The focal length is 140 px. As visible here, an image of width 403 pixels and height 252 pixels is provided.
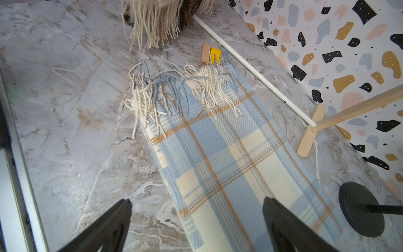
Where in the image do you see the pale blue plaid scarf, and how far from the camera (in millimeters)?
(229, 153), 318 millimeters

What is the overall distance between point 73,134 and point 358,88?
0.73m

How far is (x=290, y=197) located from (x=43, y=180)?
18.66 inches

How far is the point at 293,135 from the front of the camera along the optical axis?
40.6cm

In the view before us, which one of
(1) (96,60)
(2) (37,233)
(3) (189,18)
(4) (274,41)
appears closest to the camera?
(2) (37,233)

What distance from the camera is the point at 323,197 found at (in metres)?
0.33

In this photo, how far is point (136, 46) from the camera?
0.39 meters

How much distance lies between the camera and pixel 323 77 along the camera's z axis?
476 mm

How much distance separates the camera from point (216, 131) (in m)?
0.33

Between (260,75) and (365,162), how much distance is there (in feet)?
1.38

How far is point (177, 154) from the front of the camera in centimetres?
29.0

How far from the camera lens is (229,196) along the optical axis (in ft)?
0.93

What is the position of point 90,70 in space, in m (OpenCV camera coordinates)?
(-0.262, -0.122, 0.327)

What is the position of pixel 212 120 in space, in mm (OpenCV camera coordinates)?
(25, -12, 339)

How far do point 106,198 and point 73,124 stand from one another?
0.15 metres

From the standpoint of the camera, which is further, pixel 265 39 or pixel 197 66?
pixel 265 39

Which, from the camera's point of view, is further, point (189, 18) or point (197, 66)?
point (189, 18)

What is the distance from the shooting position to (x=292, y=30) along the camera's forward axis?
48.9 centimetres
